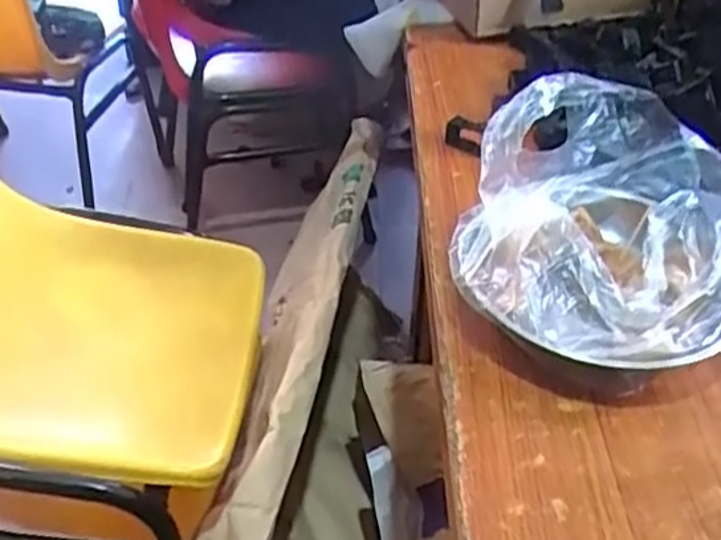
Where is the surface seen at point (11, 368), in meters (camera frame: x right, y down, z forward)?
(-0.330, 0.093, 0.798)

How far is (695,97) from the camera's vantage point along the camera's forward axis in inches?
25.19

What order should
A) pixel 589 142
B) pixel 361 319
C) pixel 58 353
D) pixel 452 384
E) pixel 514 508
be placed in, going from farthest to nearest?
pixel 361 319 → pixel 58 353 → pixel 589 142 → pixel 452 384 → pixel 514 508

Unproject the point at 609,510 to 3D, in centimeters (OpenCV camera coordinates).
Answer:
(13.0, 12.6, 42.7)

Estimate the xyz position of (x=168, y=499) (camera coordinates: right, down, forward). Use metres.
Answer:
(-0.153, 0.183, 0.665)

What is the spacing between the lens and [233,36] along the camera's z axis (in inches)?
47.48

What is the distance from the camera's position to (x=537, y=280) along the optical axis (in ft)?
1.63

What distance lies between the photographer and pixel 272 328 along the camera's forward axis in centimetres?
99.6

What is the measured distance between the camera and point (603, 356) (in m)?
0.47

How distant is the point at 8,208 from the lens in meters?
0.86

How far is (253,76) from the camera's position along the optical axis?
1.40 m

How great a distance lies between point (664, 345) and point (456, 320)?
0.452 feet

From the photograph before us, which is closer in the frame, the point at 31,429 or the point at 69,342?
the point at 31,429

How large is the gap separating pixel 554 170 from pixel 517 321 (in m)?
0.16

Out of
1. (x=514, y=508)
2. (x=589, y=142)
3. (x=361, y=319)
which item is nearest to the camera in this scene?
(x=514, y=508)

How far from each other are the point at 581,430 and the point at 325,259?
0.46 meters

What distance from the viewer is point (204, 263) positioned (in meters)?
0.85

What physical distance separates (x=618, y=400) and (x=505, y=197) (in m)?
0.16

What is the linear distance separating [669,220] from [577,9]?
365mm

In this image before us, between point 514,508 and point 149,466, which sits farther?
point 149,466

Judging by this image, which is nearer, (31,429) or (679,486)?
(679,486)

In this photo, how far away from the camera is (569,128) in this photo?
643mm

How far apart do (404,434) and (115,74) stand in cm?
122.7
